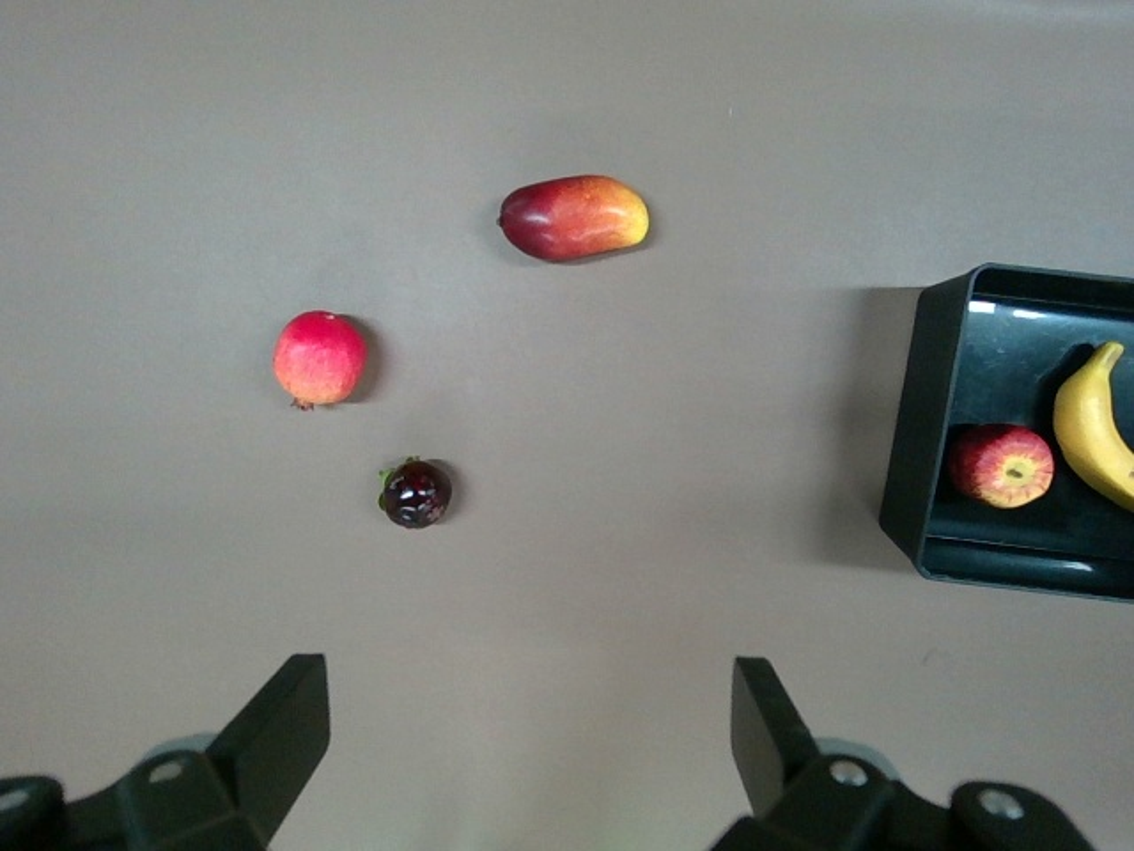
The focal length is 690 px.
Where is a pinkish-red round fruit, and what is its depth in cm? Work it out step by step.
Position in the image: (321, 350)
Opposite edges: (294, 318), (346, 398)
Span in pixels = √((346 - 294)² + (398 - 318)²) = 95 px
Actual span ≈ 7.8 cm
Distance from the camera = focal length × actual span / span in pixels = 690 × 7.8 / 95 = 56.7 cm
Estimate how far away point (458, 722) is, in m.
0.679
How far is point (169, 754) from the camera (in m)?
0.107
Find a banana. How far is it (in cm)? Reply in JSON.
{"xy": [1088, 438], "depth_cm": 56.6}
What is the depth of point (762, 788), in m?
0.125
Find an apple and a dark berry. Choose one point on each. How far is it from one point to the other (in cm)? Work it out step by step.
Apple: at (1001, 465), depth ≈ 55.1 cm
Dark berry: at (415, 488), depth ≈ 59.8 cm
Difference across the image ≈ 48.4 cm
Depth difference = 59.8 - 55.1 = 4.7 cm
Total distance = √(difference across the image² + depth difference²) = √(48.4² + 4.7²) = 48.6 cm
